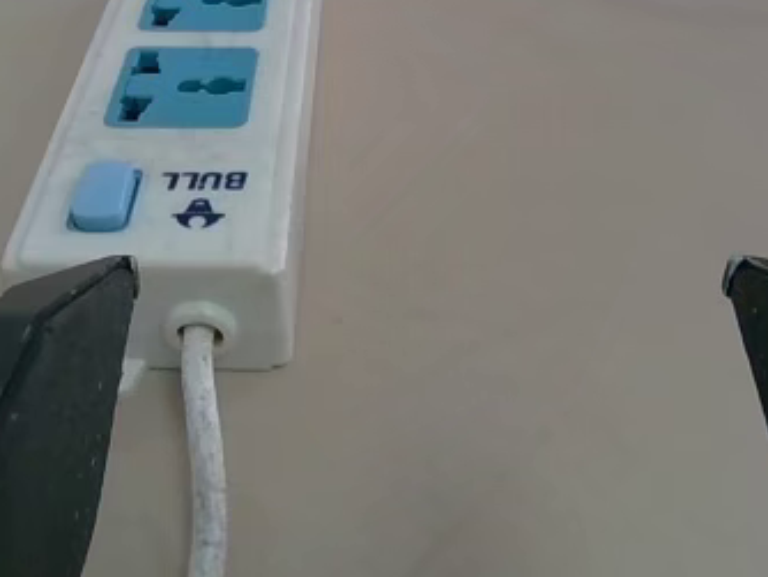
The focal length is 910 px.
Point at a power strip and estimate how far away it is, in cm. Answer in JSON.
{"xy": [175, 155], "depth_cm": 19.5}
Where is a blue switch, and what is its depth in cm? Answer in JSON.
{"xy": [104, 191], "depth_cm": 18.3}
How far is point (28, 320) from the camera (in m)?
0.077
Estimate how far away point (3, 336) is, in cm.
7.4
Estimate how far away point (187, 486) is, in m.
0.181
